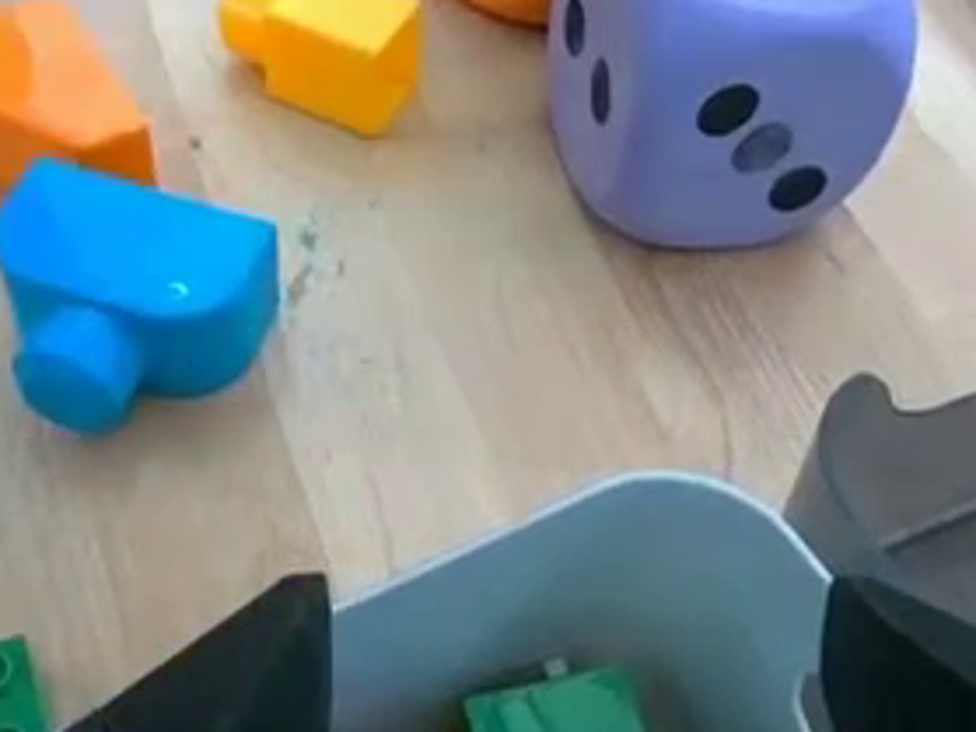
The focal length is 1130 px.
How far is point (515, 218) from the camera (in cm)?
32.5
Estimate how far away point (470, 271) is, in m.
0.312
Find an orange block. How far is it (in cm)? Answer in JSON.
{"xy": [33, 103], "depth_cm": 28.8}
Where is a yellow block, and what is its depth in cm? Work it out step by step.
Pixel: (320, 26)
Opposite edges: (223, 4), (413, 73)
Size in the image = √((413 - 223)² + (73 - 4)²) = 202 px
Physical size ≈ 5.8 cm
Depth = focal length · physical size / size in the image = 1130 · 5.8 / 202 = 32.4 cm
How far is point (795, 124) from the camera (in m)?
0.289
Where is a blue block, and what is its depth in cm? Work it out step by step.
Pixel: (141, 271)
Opposite edges: (6, 278), (258, 351)
Size in the image = √((258 - 6)² + (351 - 278)²) = 262 px
Physical size ≈ 5.9 cm
Depth = focal length · physical size / size in the image = 1130 · 5.9 / 262 = 25.4 cm
